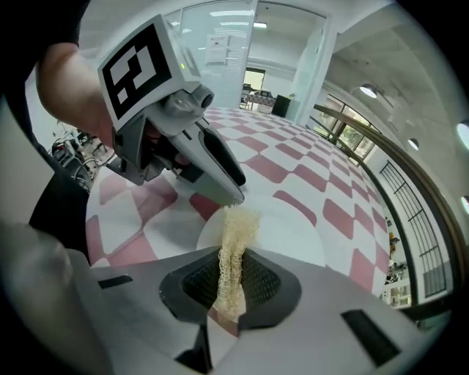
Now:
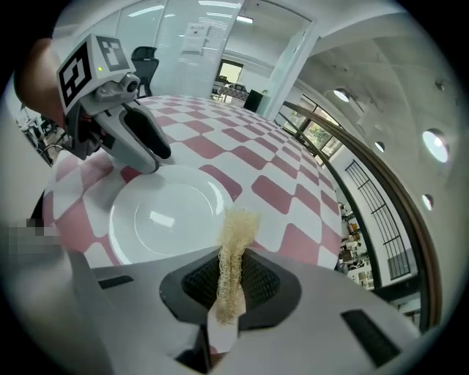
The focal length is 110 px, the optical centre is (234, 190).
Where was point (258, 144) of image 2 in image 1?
[312, 161]
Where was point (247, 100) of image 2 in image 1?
[274, 106]
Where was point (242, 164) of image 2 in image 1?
[309, 187]
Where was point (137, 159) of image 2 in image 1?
[226, 194]
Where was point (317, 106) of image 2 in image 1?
[345, 105]
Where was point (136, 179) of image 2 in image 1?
[217, 212]
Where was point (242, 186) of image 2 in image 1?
[316, 213]
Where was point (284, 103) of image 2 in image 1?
[314, 106]
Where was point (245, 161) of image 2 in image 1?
[310, 183]
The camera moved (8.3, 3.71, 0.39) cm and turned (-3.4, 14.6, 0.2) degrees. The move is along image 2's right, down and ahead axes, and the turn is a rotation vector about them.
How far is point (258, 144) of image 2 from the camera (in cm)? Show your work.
In image 1: (312, 161)
Lens distortion: too large to triangulate
Depth ~ 33.3 cm
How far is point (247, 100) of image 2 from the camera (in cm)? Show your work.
In image 1: (274, 106)
Lens distortion: too large to triangulate
Depth ~ 240.1 cm
